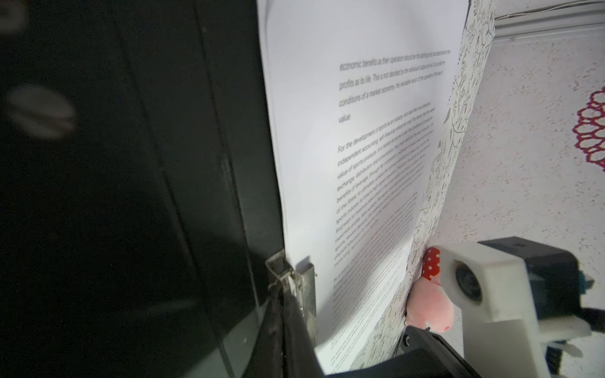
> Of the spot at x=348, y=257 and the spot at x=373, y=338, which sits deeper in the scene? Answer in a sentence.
Comparing how far the spot at x=348, y=257 and the spot at x=373, y=338 are from the camera, the farther is the spot at x=373, y=338.
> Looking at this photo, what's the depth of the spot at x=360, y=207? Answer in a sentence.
From where the picture was taken, the spot at x=360, y=207 is about 14.2 cm away.
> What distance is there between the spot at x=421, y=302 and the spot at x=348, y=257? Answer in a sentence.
The direct distance between the spot at x=421, y=302 and the spot at x=348, y=257 works out to 43.7 cm.
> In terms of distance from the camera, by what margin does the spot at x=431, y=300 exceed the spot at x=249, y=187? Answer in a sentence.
Depth-wise, the spot at x=431, y=300 exceeds the spot at x=249, y=187 by 37.3 cm.
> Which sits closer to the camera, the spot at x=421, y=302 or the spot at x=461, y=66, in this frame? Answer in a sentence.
Between the spot at x=421, y=302 and the spot at x=461, y=66, the one closer to the camera is the spot at x=461, y=66.
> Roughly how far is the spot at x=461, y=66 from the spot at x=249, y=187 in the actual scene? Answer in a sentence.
Taking depth into account, the spot at x=461, y=66 and the spot at x=249, y=187 are 37.9 cm apart.
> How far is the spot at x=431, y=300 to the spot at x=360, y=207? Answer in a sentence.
distance from the spot at x=431, y=300 to the spot at x=360, y=207 is roughly 45.2 cm
